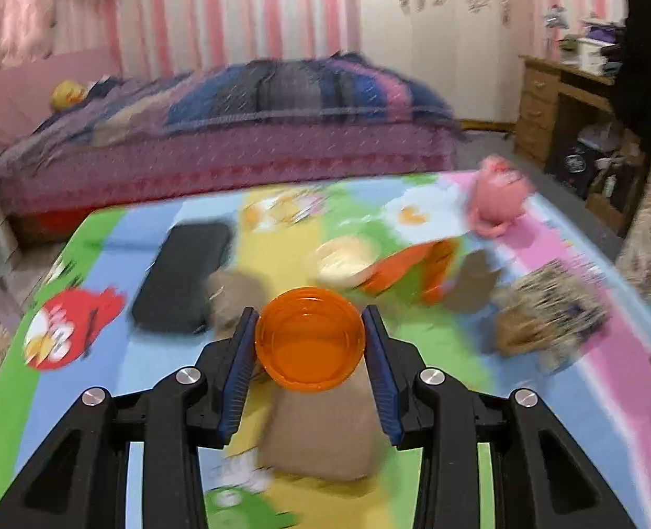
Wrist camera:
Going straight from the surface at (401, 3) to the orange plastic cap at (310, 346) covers 2.55 meters.
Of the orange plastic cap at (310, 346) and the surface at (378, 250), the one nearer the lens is the orange plastic cap at (310, 346).
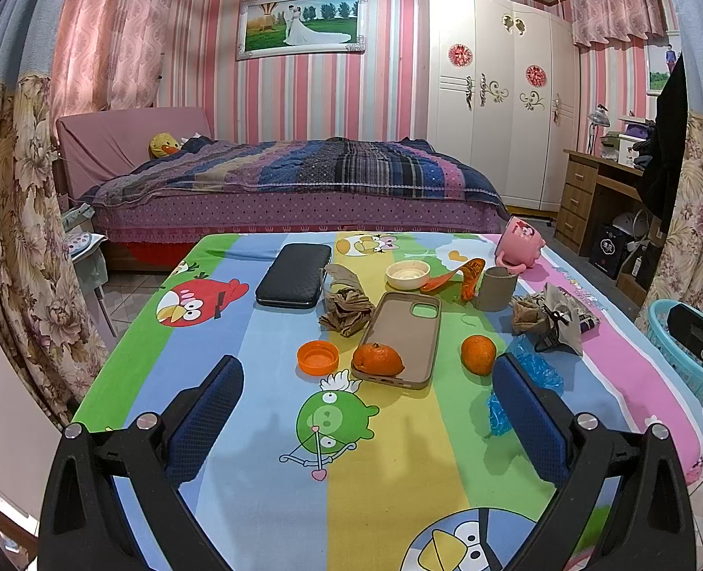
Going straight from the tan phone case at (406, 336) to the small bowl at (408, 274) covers 0.12 meters.
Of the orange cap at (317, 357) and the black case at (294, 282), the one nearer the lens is the orange cap.
